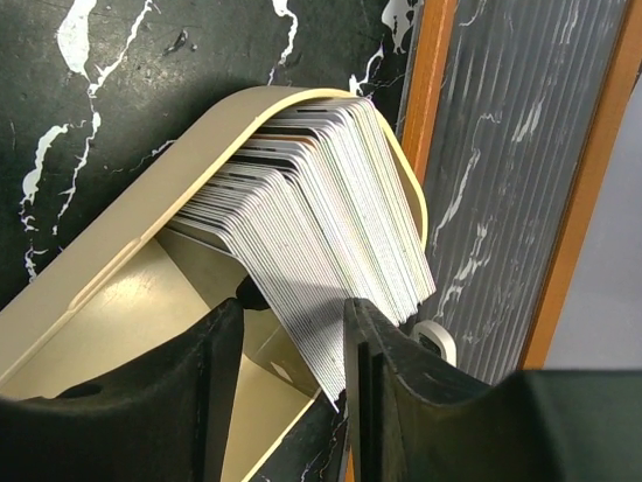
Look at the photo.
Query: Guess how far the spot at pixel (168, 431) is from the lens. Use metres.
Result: The distance between the lens and the spot at pixel (168, 431) is 0.065 m.
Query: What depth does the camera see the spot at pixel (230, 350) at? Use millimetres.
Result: The spot at pixel (230, 350) lies at roughly 116 mm from the camera.
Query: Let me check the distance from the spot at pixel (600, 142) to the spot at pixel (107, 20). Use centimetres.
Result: distance from the spot at pixel (600, 142) to the spot at pixel (107, 20) is roughly 28.9 cm
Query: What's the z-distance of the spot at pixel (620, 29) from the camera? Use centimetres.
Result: The camera is separated from the spot at pixel (620, 29) by 28.0 cm.
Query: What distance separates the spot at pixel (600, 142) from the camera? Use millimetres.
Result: The distance between the lens and the spot at pixel (600, 142) is 295 mm.
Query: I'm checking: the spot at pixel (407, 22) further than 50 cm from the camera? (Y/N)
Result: N
